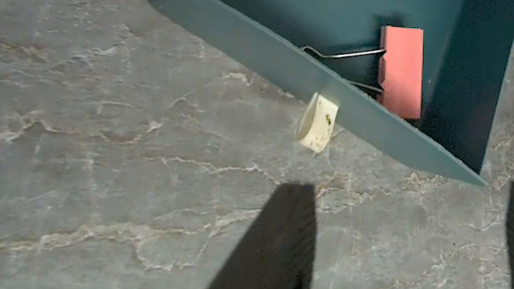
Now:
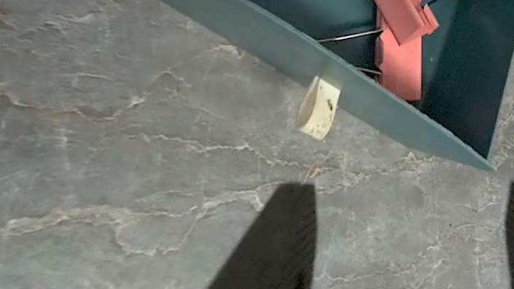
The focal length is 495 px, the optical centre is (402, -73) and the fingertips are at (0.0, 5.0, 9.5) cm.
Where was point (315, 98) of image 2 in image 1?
[314, 113]
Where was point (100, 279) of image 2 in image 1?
out of view
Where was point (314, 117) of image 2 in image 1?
[313, 131]
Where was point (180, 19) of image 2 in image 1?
[193, 49]
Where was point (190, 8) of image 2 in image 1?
[201, 29]
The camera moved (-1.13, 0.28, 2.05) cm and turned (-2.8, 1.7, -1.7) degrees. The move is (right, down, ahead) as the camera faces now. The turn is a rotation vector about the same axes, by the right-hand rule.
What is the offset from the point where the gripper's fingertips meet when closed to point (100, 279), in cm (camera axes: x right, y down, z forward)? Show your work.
Match in image 1: out of view, so can't triangulate
Depth by eye ≈ 18.8 cm
Right of the camera ≈ -11.6 cm
Down from the camera ≈ 12.6 cm
From the fingertips = (right, down, depth) - fingertips = (-11.6, 12.6, 18.8) - (0.0, 5.0, 9.5) = (-11.6, 7.6, 9.3) cm
Is that point where the fingertips would close? no
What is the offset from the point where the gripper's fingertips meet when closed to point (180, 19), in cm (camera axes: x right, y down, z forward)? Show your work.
Match in image 1: (193, 49)
Lens distortion: small
With the camera's turn undone = (193, 49) rotated by (2.8, -1.7, 1.7) degrees = (175, 19)
Shift in x = 175 - 180 = -5 px, too small to triangulate
Depth by eye ≈ 22.2 cm
Right of the camera ≈ -10.0 cm
Down from the camera ≈ 3.9 cm
From the fingertips = (right, down, depth) - fingertips = (-10.0, 3.9, 22.2) - (0.0, 5.0, 9.5) = (-10.0, -1.1, 12.7) cm
Is that point where the fingertips would close? no
